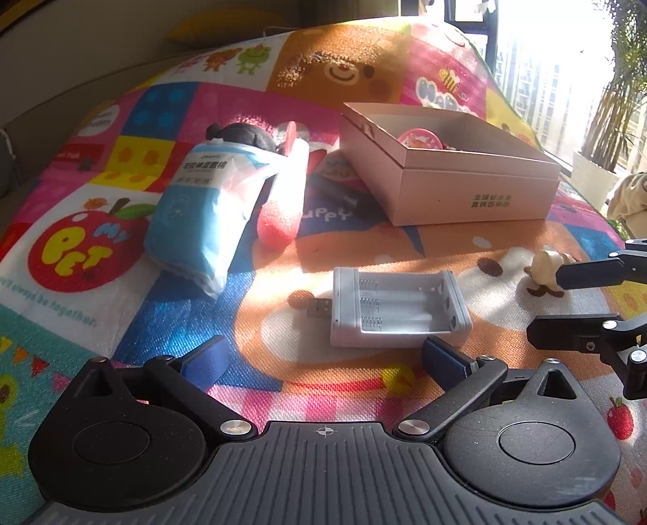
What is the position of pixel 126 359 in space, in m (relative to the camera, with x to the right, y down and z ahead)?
(-0.115, 0.054, 0.143)

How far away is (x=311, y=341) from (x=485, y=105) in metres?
0.566

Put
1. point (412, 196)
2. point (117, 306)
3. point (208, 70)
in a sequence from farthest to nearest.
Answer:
point (208, 70), point (412, 196), point (117, 306)

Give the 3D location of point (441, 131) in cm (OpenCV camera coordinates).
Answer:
(16.8, -19.5, 38.1)

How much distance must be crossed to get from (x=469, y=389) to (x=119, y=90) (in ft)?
3.821

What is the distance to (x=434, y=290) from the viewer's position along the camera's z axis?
174 millimetres

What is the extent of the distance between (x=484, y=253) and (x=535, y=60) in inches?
100.46

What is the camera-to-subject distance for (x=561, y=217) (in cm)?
28.2

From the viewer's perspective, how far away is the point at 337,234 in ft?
0.779

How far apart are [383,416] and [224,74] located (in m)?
0.441

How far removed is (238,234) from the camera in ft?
0.692

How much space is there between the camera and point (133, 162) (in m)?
0.324

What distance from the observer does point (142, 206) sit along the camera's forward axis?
26.5 cm

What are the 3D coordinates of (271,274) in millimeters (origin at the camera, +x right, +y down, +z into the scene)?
(-36, 5, 202)

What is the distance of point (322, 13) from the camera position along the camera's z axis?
2.251ft

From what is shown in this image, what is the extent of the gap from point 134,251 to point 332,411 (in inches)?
7.82

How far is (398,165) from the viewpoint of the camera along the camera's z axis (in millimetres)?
218

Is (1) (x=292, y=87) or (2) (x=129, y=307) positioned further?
(1) (x=292, y=87)

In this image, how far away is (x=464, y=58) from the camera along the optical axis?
42.6 cm

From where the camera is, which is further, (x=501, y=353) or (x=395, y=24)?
(x=395, y=24)

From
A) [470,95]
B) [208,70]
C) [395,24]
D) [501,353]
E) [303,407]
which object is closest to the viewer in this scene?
[303,407]

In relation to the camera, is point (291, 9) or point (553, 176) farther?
point (291, 9)

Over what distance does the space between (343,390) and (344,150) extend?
303 millimetres
